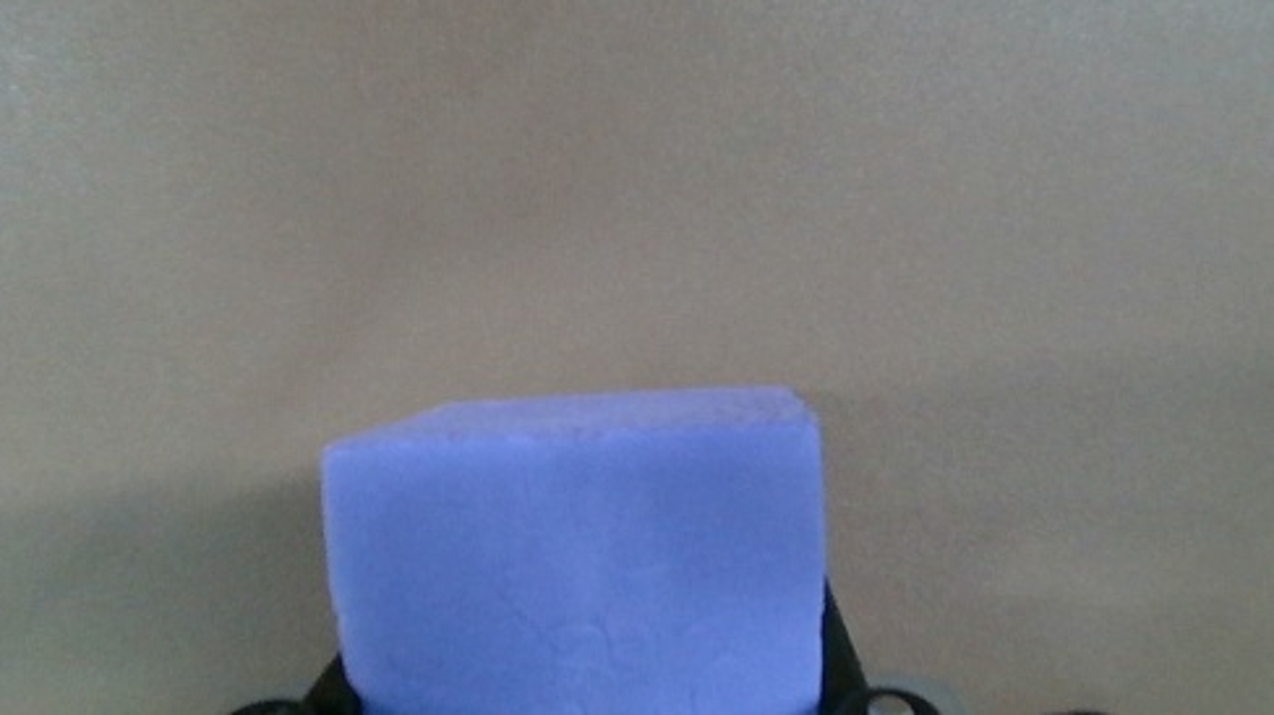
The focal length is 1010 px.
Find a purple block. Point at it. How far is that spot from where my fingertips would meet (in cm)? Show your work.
Where the fingertips would meet: at (610, 611), depth ≈ 16.4 cm
Purple block: at (575, 580), depth ≈ 11.5 cm
Ahead = object depth − fingertip depth = 11.5 − 16.4 = -4.9 cm
Right of the fingertips ≈ -0.1 cm
Down from the fingertips ≈ -2.1 cm
Distance = √(ahead² + right² + down²) = √((-4.9)² + (-0.1)² + (-2.1)²) = 5.3 cm
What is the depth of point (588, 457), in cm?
11.5
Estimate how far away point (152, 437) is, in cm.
19.0
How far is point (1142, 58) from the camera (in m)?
0.185
